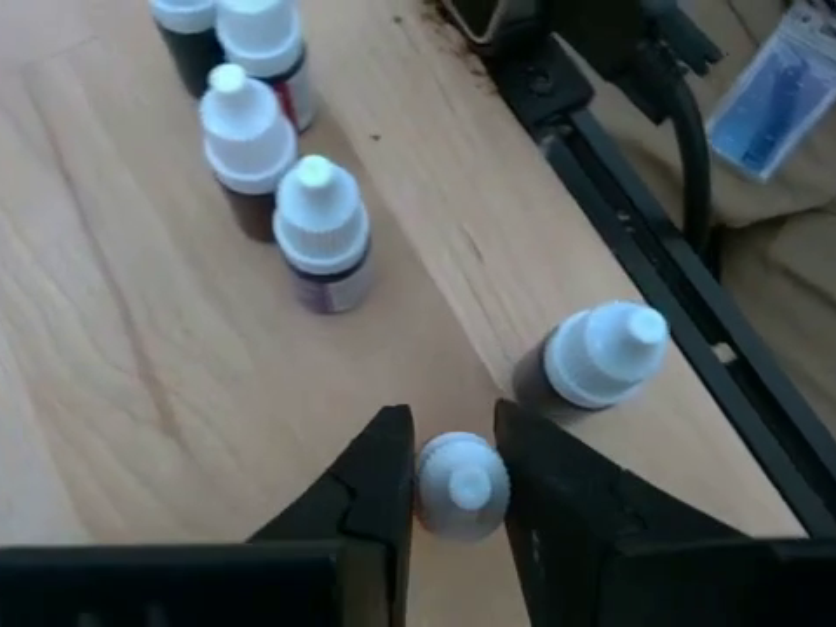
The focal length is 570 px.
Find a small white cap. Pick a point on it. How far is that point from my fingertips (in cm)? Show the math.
Where the fingertips would meet: pixel (448, 417), depth ≈ 11.0 cm
Small white cap: pixel (319, 220), depth ≈ 9.7 cm
Ahead = object depth - fingertip depth = 9.7 - 11.0 = -1.3 cm
Right of the fingertips ≈ -2.3 cm
Down from the fingertips ≈ -3.6 cm
Total distance = √(ahead² + right² + down²) = √((-1.3)² + (-2.3)² + (-3.6)²) = 4.5 cm
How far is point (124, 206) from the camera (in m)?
0.140
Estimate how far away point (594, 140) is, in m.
0.154
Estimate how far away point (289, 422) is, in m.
0.127
